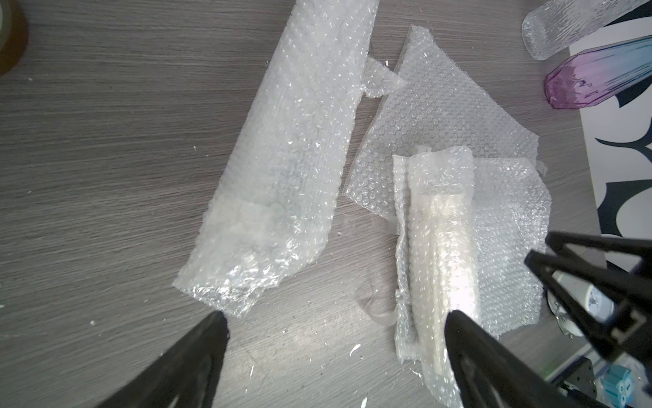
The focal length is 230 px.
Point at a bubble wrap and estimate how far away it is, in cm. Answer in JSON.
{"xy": [263, 233], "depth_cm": 14.5}
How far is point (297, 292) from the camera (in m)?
0.24
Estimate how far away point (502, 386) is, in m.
0.07
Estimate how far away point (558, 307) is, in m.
0.37
